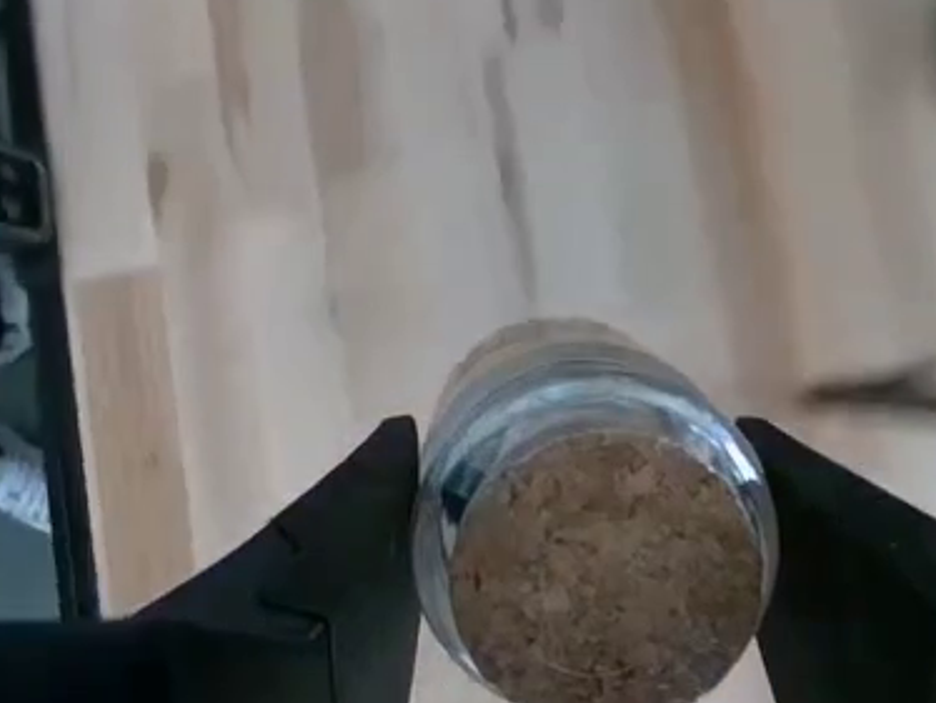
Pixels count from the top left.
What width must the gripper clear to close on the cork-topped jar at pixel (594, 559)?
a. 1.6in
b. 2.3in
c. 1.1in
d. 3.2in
a. 1.6in
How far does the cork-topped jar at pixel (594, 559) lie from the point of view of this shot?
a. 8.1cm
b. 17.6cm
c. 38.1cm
a. 8.1cm
